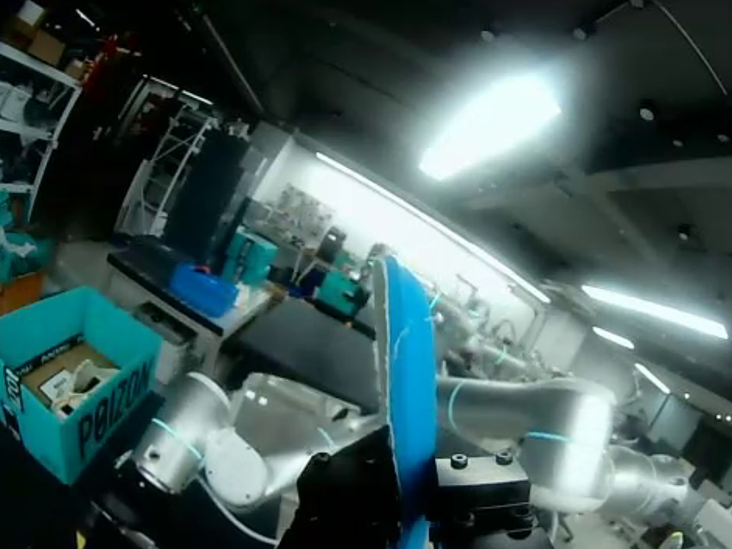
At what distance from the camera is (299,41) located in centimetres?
347.0

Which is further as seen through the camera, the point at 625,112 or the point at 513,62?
the point at 513,62

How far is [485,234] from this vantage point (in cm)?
565.3

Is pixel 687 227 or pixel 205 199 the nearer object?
pixel 205 199

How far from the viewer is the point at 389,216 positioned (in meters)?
6.017

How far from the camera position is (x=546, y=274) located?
5.542 m

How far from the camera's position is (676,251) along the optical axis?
2.529 metres

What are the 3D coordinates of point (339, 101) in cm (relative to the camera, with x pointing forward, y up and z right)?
(474.0, 275.6, -50.2)

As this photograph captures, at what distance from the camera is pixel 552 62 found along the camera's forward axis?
172.5 cm

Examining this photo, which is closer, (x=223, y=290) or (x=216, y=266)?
(x=223, y=290)

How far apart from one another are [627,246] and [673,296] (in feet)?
3.312

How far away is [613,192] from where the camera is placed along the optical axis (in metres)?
2.459

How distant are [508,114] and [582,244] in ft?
9.828

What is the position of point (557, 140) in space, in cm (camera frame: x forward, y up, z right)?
(245.6, 127.9, 167.7)

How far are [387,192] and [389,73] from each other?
104.29 inches

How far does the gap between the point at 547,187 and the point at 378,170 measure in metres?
3.345

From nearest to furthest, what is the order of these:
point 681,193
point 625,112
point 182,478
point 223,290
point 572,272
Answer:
point 182,478
point 223,290
point 625,112
point 681,193
point 572,272

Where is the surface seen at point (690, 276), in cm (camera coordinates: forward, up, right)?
(258.0, 12.1, 397.7)

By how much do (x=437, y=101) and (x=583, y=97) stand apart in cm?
185.8

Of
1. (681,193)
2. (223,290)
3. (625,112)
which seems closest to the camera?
(223,290)

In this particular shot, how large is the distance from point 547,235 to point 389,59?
3.598 m

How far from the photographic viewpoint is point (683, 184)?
1424 millimetres

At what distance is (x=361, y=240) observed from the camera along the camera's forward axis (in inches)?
239.86
